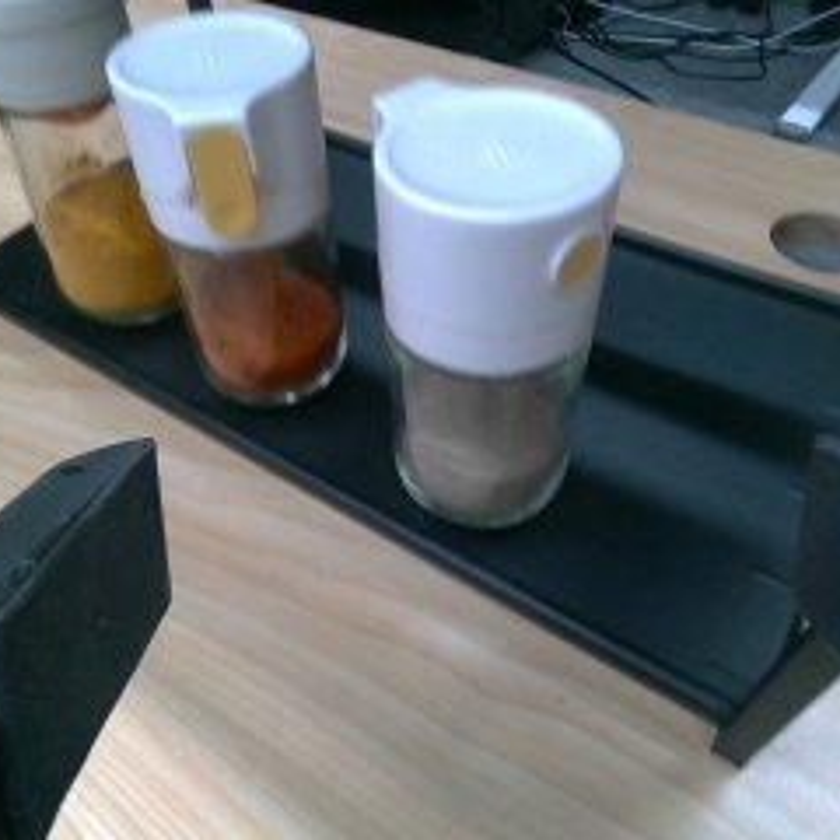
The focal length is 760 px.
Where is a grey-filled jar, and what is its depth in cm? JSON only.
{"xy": [498, 295], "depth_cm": 17.9}
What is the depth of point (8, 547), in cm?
6.8
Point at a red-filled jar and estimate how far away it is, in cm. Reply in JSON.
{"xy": [246, 218], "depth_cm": 21.7}
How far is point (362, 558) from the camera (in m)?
0.274
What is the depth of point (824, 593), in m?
0.092
